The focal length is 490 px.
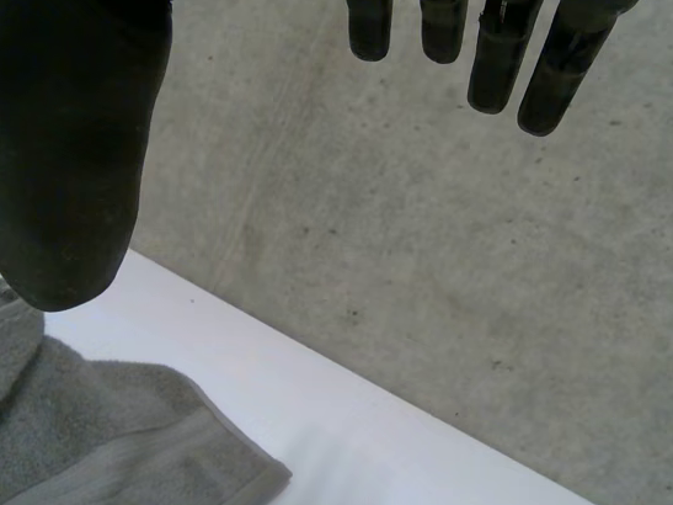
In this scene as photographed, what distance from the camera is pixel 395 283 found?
66.7 centimetres

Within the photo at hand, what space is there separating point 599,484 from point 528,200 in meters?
0.383

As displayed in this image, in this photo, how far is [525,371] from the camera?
0.635 m

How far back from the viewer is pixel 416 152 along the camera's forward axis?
63.8 centimetres

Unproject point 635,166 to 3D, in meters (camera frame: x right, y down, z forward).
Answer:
(0.360, -0.103, 0.568)

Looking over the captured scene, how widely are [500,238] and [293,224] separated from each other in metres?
0.283

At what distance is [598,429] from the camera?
620 millimetres

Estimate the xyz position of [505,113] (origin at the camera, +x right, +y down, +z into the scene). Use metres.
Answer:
(0.214, -0.175, 0.603)

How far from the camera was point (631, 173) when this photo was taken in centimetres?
57.0

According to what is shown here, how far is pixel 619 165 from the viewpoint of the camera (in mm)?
573

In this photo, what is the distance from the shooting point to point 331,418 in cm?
58.5

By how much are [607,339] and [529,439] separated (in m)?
0.168

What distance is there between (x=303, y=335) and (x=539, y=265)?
339 millimetres

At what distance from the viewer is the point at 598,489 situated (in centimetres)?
63.0

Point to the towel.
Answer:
(94, 450)
